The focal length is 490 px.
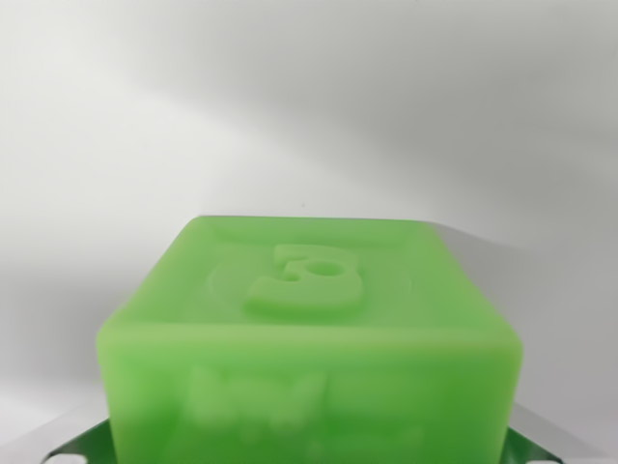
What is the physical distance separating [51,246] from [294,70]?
0.227 ft

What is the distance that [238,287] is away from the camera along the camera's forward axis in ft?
0.262

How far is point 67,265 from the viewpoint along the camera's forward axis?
0.116 m

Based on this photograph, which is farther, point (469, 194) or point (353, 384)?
point (469, 194)

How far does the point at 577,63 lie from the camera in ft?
0.336

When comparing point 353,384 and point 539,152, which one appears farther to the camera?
point 539,152

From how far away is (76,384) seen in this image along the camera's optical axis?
0.125m

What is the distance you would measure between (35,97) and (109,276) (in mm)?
43

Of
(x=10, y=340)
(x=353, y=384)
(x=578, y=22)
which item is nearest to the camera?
(x=353, y=384)

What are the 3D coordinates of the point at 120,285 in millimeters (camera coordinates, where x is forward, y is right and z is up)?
(117, -47, -12)

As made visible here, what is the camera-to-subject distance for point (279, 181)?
11.0cm

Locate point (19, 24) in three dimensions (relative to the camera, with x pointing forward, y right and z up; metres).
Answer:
(0.101, -0.061, 0.043)

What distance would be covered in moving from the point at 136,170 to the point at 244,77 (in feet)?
0.104

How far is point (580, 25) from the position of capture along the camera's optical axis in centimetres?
10.0

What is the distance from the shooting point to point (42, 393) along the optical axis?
126 mm

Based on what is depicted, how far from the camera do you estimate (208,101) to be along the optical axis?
10.5cm

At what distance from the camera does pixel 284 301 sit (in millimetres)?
75

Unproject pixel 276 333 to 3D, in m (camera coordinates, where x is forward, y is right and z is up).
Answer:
(0.067, -0.005, -0.014)

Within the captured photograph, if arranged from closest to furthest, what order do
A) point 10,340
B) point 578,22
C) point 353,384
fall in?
point 353,384 < point 578,22 < point 10,340

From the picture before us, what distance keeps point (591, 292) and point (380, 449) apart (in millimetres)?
73

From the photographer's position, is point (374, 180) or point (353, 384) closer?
point (353, 384)

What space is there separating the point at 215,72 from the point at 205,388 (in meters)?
0.066
